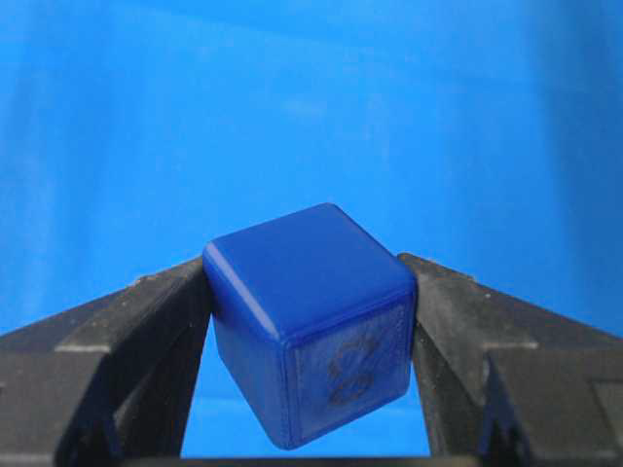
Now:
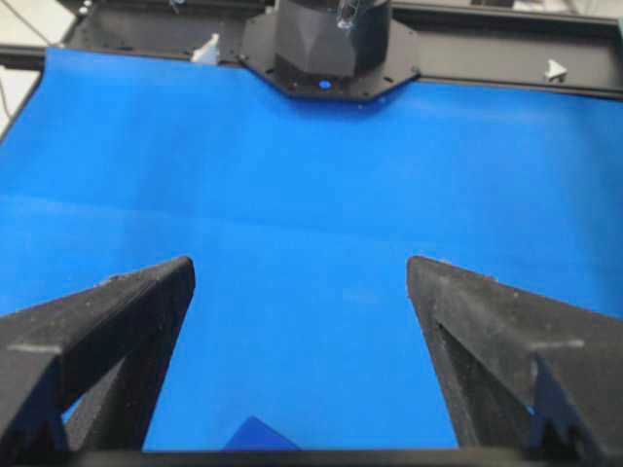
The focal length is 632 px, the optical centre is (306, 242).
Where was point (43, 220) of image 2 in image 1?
out of view
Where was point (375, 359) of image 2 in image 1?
[330, 168]
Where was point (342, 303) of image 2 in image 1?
[298, 103]
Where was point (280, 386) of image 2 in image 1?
[232, 194]
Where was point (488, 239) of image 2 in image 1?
[455, 40]
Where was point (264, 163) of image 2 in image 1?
out of view
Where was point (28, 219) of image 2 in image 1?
out of view
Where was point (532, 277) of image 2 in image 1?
[495, 87]
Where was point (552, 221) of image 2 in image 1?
[523, 23]
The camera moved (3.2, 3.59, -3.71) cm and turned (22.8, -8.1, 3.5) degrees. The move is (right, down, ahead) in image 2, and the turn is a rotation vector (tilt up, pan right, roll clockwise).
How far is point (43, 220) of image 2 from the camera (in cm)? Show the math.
Same point in image 1: out of view, so can't triangulate
Estimated depth ≈ 53.0 cm
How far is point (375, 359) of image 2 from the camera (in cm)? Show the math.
Same point in image 1: (330, 168)
Lens distortion: small
With the camera's turn undone = (330, 168) rotated by (-22.8, 8.1, -3.5) degrees = (427, 421)
Parallax in y = 421 - 359 = 62 px
Pixels from centre = 421 - 242 = 179 px
Depth = (focal length × move down - pixels from centre × move ahead) / parallax = (632 × 3.59 - 179 × (-3.71)) / 62 = (2268.88 - (-664.09)) / 62 = 2932.97 / 62 = 47.3 cm
